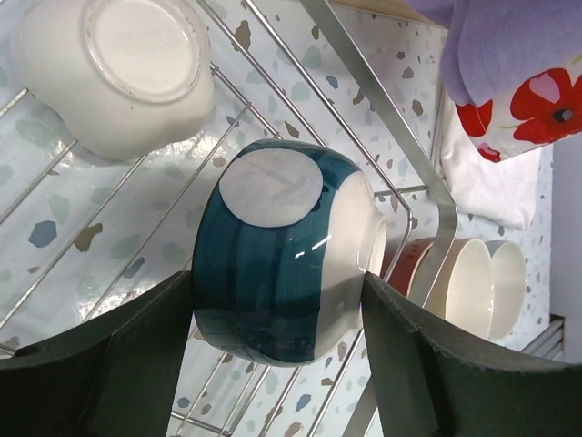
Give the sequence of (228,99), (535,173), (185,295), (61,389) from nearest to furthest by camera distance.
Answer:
(61,389), (185,295), (228,99), (535,173)

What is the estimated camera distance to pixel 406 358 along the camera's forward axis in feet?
0.287

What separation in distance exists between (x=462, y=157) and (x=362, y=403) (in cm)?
30.6

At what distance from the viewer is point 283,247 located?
132 millimetres

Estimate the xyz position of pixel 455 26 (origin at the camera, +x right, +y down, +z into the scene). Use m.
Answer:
(0.092, -0.113, 0.205)

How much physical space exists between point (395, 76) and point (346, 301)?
0.984 feet

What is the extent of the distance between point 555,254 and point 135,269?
30.67 inches

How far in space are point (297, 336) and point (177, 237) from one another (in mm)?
139

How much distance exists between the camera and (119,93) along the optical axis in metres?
0.159

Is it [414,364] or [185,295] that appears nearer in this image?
[414,364]

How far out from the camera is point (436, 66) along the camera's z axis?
1.335ft

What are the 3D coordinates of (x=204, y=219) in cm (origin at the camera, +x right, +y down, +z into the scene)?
(-3.7, -0.1, 14.3)

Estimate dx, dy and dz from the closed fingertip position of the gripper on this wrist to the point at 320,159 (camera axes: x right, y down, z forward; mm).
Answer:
(19, -52, 9)

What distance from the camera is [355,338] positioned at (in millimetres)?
357

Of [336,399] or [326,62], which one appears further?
[336,399]

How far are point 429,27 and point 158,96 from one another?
1.150 feet

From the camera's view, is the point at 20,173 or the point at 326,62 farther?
the point at 326,62

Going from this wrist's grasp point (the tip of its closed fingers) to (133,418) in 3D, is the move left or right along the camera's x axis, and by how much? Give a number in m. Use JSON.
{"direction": "left", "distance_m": 0.034}

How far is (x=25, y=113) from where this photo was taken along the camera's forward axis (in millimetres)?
190

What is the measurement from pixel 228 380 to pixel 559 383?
0.269 m

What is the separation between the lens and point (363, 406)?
0.209 m

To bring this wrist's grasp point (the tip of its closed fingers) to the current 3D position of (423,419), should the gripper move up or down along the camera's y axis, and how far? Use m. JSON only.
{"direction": "down", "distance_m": 0.019}

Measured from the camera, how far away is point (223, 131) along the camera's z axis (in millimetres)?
258

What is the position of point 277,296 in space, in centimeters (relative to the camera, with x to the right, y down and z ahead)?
(-0.7, 2.8, 13.1)

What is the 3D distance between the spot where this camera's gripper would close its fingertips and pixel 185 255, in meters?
0.122

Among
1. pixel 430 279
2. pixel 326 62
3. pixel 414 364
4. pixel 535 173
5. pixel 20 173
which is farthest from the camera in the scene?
pixel 535 173

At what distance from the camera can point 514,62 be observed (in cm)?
18.7
